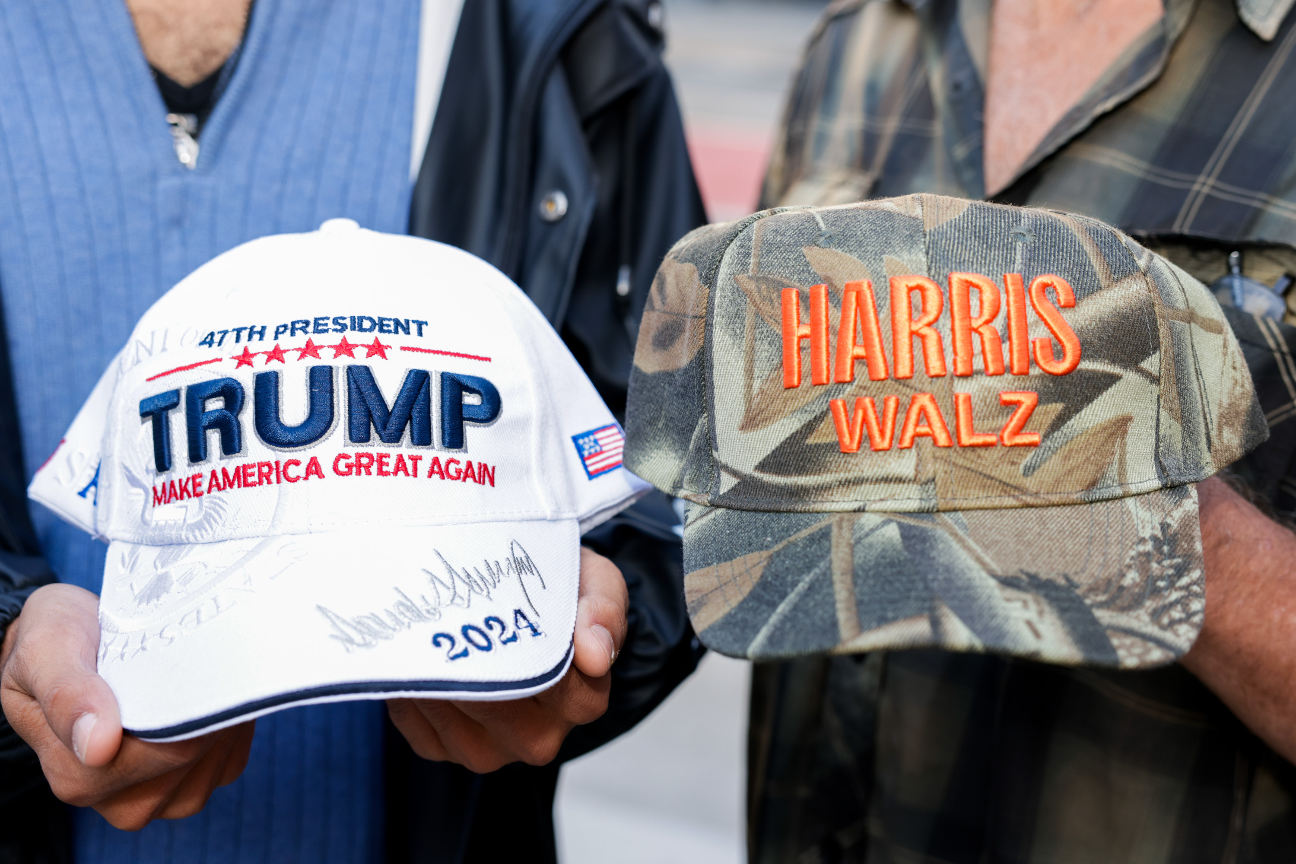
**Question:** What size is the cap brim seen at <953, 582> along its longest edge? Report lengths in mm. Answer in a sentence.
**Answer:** The overall length of the cap brim seen at <953, 582> works out to 181 millimeters.

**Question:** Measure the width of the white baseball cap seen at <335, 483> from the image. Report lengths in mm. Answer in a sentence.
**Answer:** The physical width of the white baseball cap seen at <335, 483> comes out to 185 millimeters.

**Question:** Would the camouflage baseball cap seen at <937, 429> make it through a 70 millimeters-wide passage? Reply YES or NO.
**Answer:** NO.

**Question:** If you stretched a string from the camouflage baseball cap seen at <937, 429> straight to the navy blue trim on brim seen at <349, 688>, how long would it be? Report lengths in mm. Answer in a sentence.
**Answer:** The Euclidean distance from the camouflage baseball cap seen at <937, 429> to the navy blue trim on brim seen at <349, 688> measures 223 millimeters.

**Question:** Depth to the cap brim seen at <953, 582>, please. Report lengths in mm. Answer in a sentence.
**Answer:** The cap brim seen at <953, 582> is at a depth of 436 millimeters.

